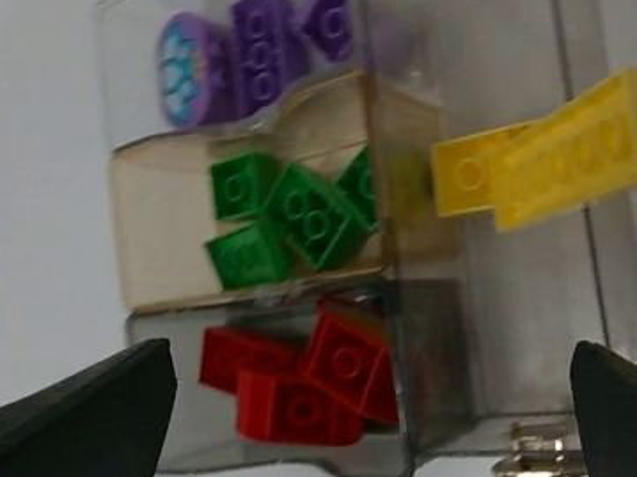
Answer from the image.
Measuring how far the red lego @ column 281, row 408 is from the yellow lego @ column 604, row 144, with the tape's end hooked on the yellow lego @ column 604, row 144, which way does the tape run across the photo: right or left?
Left.
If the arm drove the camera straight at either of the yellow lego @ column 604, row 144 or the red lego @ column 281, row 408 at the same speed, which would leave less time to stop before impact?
The yellow lego.
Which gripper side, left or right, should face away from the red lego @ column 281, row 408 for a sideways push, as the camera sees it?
Right.
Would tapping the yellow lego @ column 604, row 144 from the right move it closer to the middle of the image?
Yes.
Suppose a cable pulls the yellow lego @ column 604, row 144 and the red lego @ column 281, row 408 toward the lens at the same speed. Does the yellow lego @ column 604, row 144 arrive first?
Yes.
